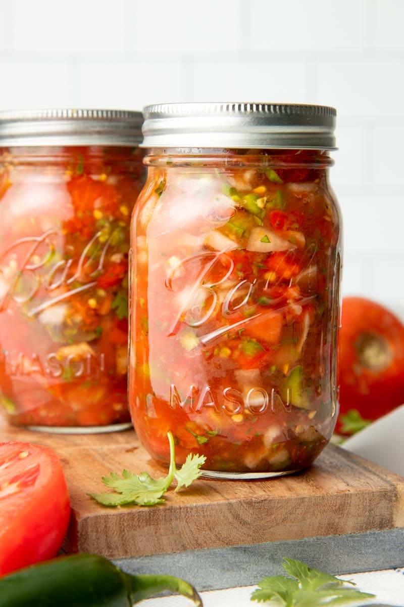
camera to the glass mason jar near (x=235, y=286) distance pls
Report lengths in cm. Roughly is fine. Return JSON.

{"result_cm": 47}

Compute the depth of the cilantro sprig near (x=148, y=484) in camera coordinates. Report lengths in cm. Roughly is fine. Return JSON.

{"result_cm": 47}

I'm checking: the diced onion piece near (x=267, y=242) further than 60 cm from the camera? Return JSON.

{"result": false}

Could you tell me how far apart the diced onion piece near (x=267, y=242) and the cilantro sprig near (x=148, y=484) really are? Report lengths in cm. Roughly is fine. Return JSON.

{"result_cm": 10}

